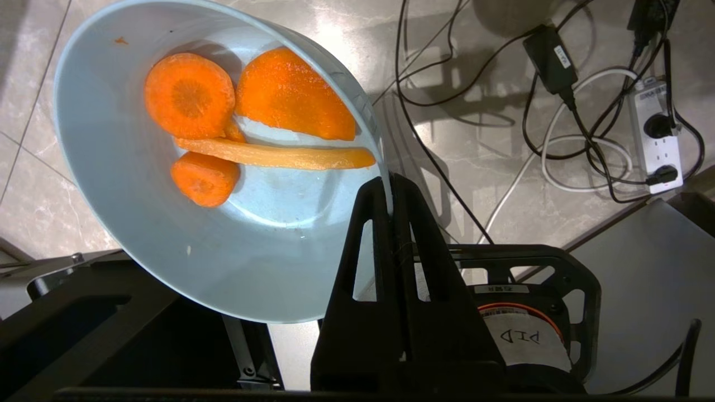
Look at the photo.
the spot at (601, 19)-the spot at (591, 176) closer to camera: spot at (601, 19)
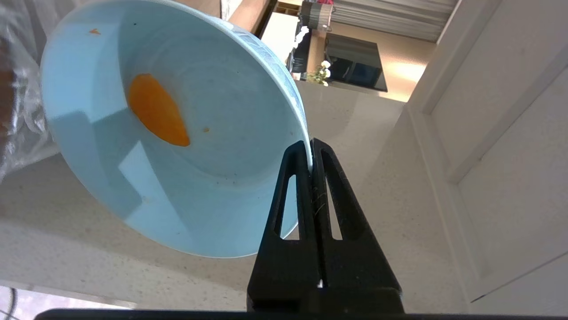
the spot at (463, 42)-the spot at (187, 279) closer to camera: spot at (187, 279)
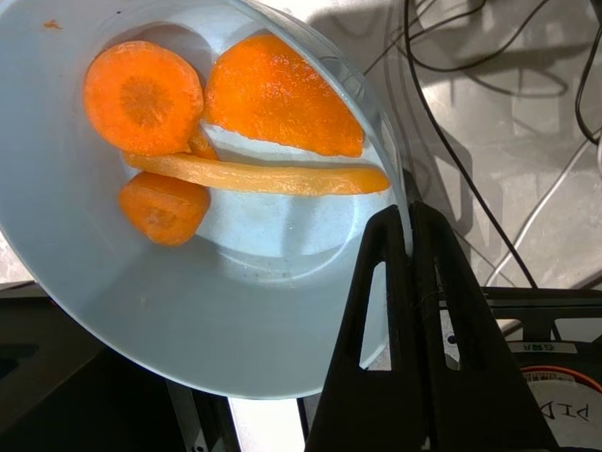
the spot at (486, 238)-the spot at (400, 19) closer to camera: spot at (400, 19)
